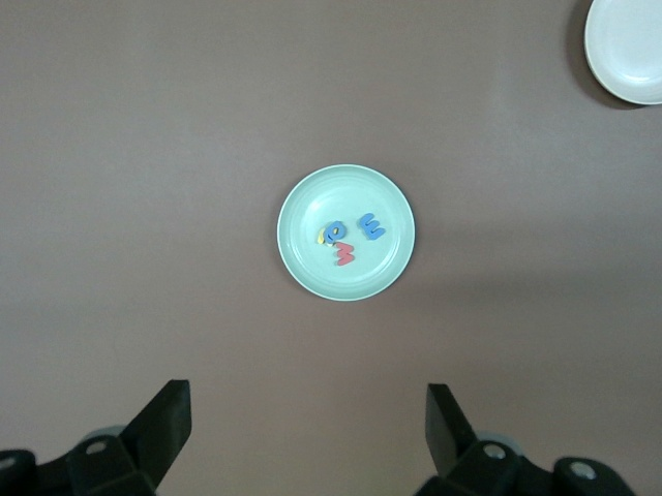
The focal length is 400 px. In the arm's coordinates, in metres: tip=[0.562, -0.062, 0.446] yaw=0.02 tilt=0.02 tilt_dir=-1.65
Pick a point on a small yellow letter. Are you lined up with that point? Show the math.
Small yellow letter: at (321, 238)
Where the gripper would land: (328, 263)
Error right in the image: about -0.010 m
Error up in the image: about 0.038 m
Image right, in the arm's axes = (cos(yaw), sin(yaw)) = (cos(0.02), sin(0.02)) = (1.000, 0.020)
Image up, in the arm's axes = (-sin(yaw), cos(yaw)) = (-0.020, 1.000)
Move = error right * image right + error up * image up = -0.010 * (1.000, 0.020) + 0.038 * (-0.020, 1.000) = (-0.011, 0.038) m
New position = tip + move = (0.562, -0.062) + (-0.011, 0.038) = (0.551, -0.024) m
Length of the move = sqrt((-0.011)^2 + 0.038^2) = 0.040 m
Lined up (within 0.02 m)? 0.040 >= 0.02, so no
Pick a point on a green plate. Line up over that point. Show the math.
Green plate: at (361, 275)
Where the gripper would land: (328, 263)
Error right in the image: about 0.050 m
Error up in the image: about -0.019 m
Image right, in the arm's axes = (cos(yaw), sin(yaw)) = (cos(0.02), sin(0.02)) = (1.000, 0.020)
Image up, in the arm's axes = (-sin(yaw), cos(yaw)) = (-0.020, 1.000)
Move = error right * image right + error up * image up = 0.050 * (1.000, 0.020) + (-0.019) * (-0.020, 1.000) = (0.050, -0.018) m
New position = tip + move = (0.562, -0.062) + (0.050, -0.018) = (0.612, -0.080) m
Length of the move = sqrt(0.050^2 + (-0.018)^2) = 0.053 m
Lined up before moving (within 0.02 m)? 0.053 >= 0.02, so no
